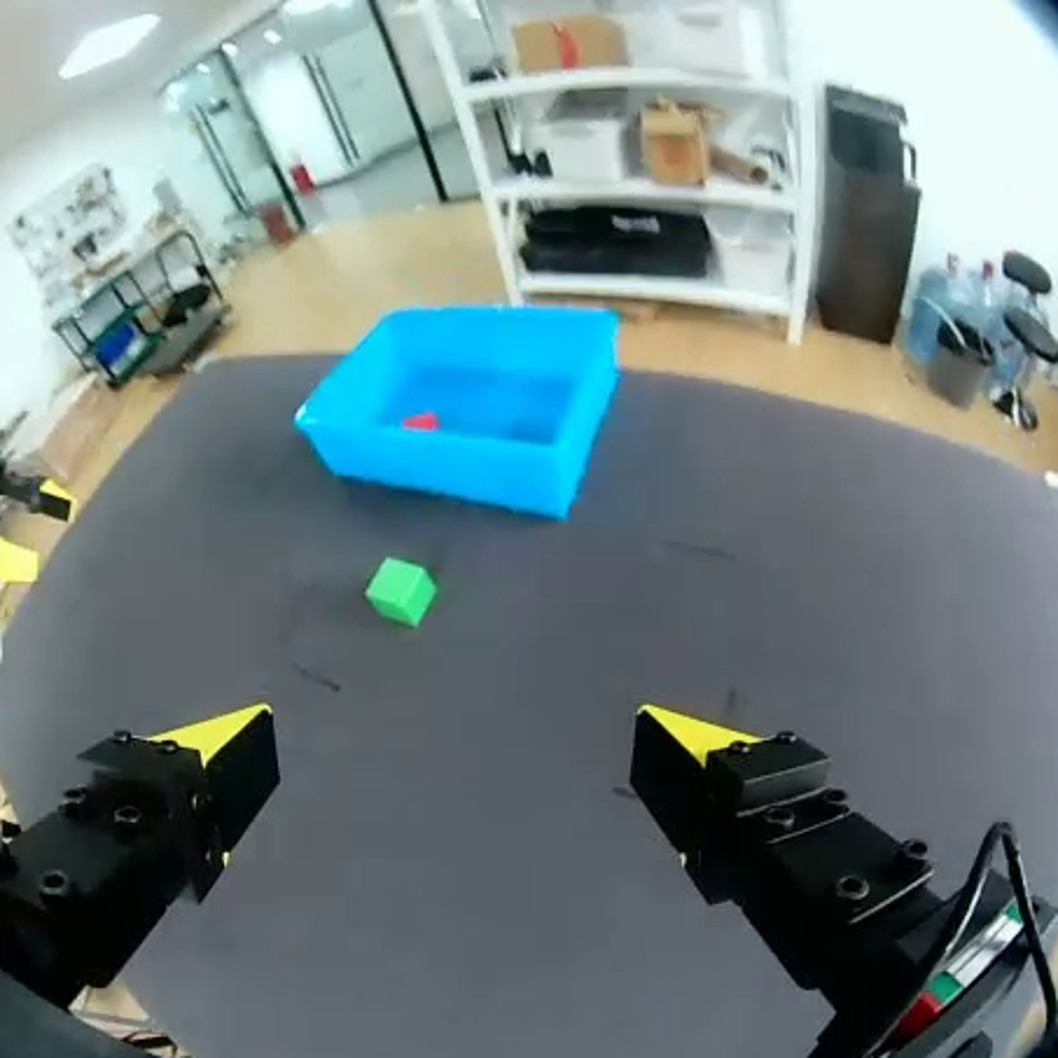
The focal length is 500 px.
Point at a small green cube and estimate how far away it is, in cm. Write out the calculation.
Position in the image: (402, 589)
Opposite edges: (371, 575), (430, 604)
Apparent size = sqrt((430 - 371)**2 + (604 - 575)**2) = 66 px
True size ~ 4.3 cm
Depth = focal length * true size / apparent size = 500 * 4.3 / 66 = 32.6 cm
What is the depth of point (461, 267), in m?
2.225
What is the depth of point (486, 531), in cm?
35.7
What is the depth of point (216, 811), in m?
0.070
